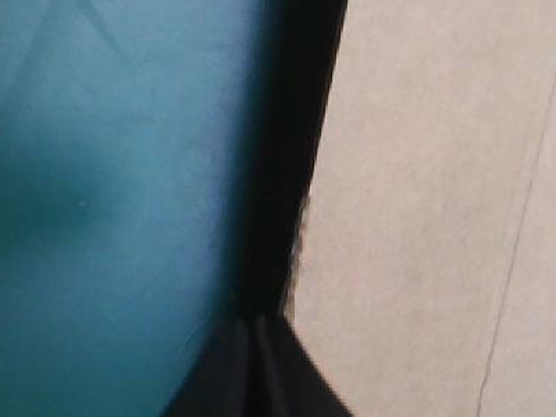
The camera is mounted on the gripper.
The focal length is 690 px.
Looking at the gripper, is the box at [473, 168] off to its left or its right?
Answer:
right
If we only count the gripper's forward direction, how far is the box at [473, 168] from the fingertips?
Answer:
~4.3 inches
